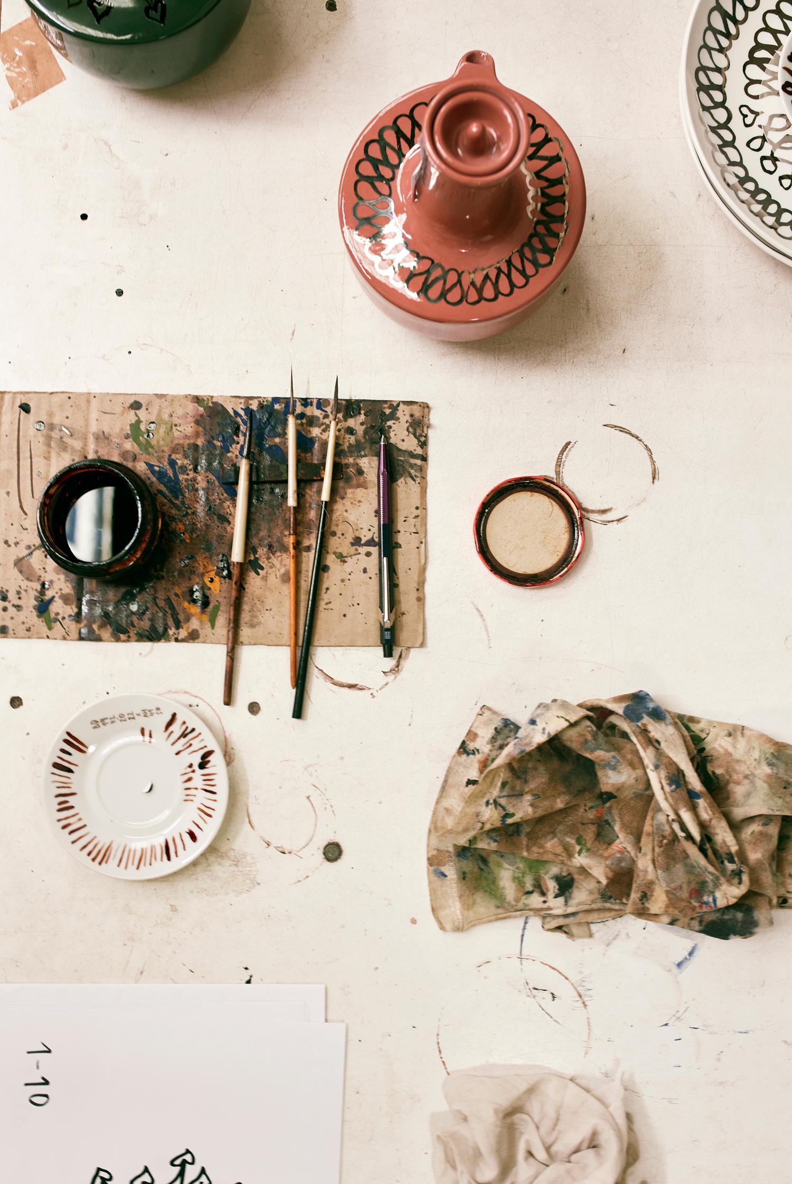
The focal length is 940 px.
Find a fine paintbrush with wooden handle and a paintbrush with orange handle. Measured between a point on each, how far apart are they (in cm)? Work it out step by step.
Fine paintbrush with wooden handle: pixel (316, 561), depth ≈ 56.6 cm
Paintbrush with orange handle: pixel (293, 523), depth ≈ 56.6 cm
Offset in the image plane ≈ 2.7 cm
Depth offset = 56.6 − 56.6 = 0.0 cm
Distance = √(offset in the image plane² + depth offset²) = √(2.7² + 0.0²) = 2.7 cm
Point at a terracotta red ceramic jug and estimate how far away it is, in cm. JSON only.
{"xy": [462, 206], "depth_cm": 50.8}
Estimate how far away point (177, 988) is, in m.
0.561
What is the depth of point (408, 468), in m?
0.577
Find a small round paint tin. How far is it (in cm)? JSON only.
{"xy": [99, 518], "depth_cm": 55.2}
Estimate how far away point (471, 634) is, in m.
0.576
